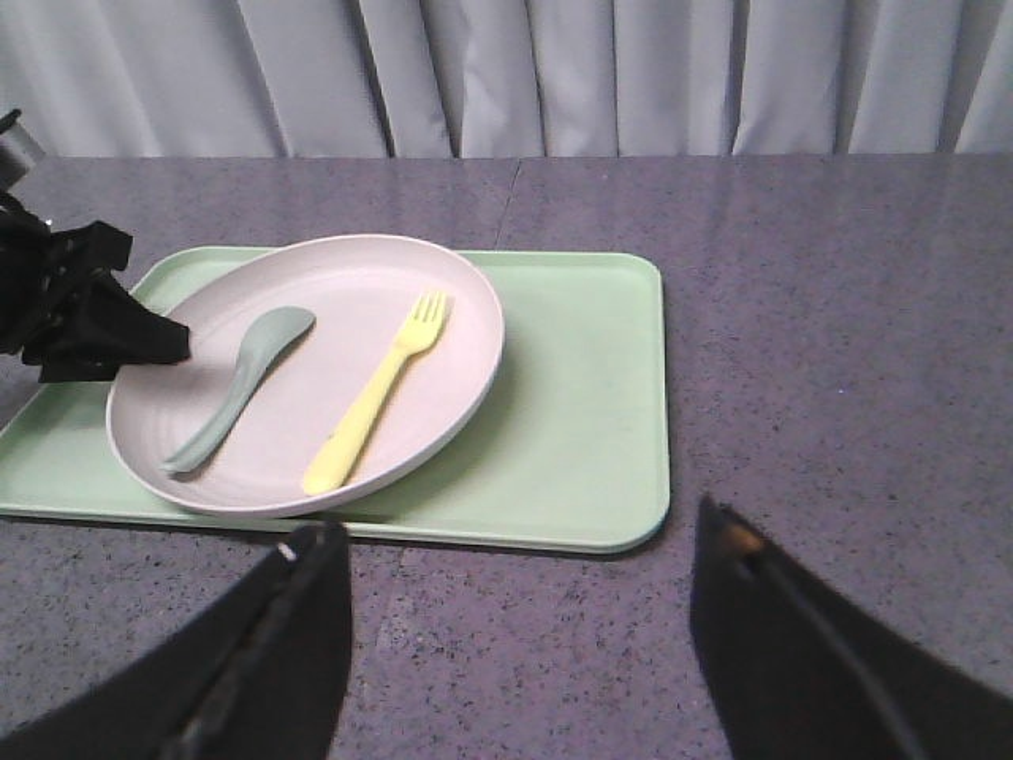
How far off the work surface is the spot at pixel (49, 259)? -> around 10.9 cm
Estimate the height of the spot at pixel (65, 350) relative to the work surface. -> around 6.5 cm
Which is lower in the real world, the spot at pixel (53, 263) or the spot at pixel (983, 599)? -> the spot at pixel (983, 599)
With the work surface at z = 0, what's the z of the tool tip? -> around 20.3 cm
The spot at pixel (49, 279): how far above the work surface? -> around 10.1 cm
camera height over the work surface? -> around 30.0 cm
